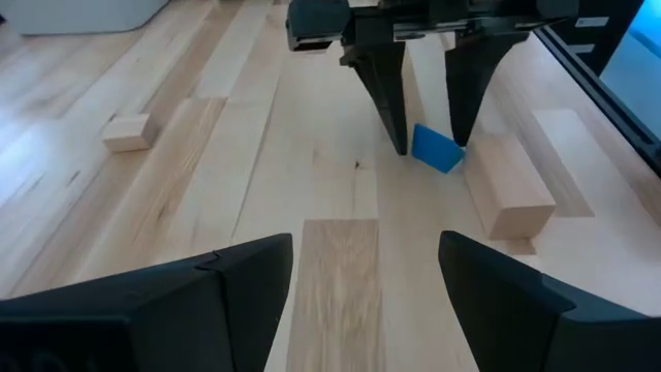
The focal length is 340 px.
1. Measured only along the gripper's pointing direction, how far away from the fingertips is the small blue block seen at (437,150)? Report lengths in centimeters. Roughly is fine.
Around 13 cm forward.
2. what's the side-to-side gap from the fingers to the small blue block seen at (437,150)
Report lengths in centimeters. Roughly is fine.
Something like 6 cm right.
